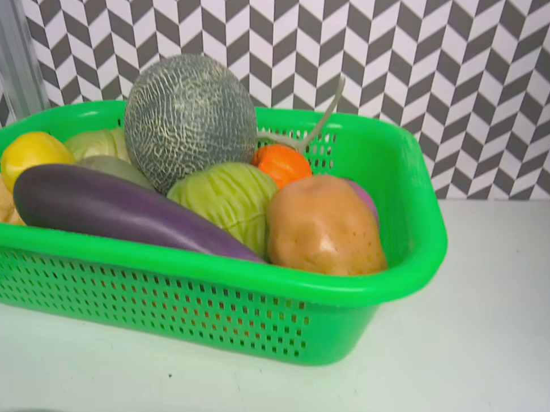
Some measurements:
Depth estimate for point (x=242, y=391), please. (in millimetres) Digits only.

240

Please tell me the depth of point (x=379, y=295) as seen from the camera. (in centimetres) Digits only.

18.3

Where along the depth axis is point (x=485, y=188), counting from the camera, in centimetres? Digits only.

51.6

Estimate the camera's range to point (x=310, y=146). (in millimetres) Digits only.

391

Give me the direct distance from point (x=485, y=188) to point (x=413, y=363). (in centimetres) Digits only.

30.5

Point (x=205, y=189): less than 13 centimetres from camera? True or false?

false

